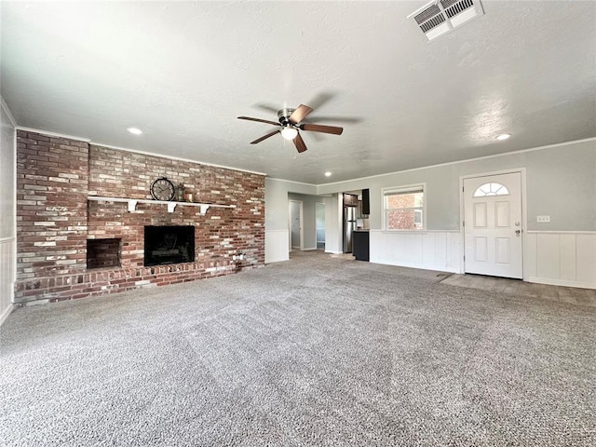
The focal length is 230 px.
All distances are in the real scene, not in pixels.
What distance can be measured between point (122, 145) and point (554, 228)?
7.81 meters

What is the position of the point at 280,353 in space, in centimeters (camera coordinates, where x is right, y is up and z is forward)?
(-15, -112, 195)

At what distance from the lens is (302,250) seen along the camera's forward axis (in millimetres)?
9125

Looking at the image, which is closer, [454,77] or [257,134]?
[454,77]

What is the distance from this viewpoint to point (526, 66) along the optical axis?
1942 millimetres

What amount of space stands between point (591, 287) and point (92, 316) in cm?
746

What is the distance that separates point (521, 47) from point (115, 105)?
390cm

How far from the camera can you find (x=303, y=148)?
10.3 feet

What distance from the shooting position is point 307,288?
12.9ft

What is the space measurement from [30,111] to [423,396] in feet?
16.0

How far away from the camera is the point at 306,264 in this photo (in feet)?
20.2

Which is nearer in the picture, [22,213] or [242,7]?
[242,7]

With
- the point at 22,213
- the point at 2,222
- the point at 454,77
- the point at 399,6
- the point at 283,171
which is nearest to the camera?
the point at 399,6

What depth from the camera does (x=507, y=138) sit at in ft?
12.1

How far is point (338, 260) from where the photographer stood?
6848 millimetres

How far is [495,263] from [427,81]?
14.3 ft

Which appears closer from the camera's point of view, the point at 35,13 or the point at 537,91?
the point at 35,13

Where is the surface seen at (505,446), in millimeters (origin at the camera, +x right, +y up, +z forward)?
(1031, -1110, 1127)

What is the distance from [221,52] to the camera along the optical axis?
1.79 meters

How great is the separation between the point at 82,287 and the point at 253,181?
3922 mm

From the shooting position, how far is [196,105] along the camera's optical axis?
2590mm

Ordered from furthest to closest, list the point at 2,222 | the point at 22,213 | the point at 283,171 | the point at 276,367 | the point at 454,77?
1. the point at 283,171
2. the point at 22,213
3. the point at 2,222
4. the point at 454,77
5. the point at 276,367

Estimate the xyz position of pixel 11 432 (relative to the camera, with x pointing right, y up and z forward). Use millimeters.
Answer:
(-1535, -1121, 1214)
